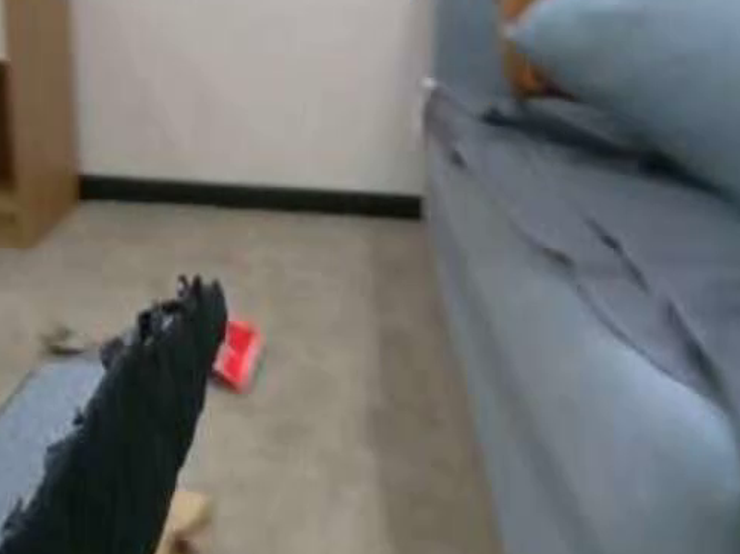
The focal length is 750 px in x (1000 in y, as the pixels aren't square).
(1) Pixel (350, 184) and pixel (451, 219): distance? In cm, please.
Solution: 82.9 centimeters
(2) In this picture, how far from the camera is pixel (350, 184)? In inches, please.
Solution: 74.6 inches
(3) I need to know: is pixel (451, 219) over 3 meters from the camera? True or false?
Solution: False
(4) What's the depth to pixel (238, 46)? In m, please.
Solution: 1.824 meters
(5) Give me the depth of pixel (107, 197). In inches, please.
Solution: 73.8 inches
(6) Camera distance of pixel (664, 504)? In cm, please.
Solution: 39.8 centimeters
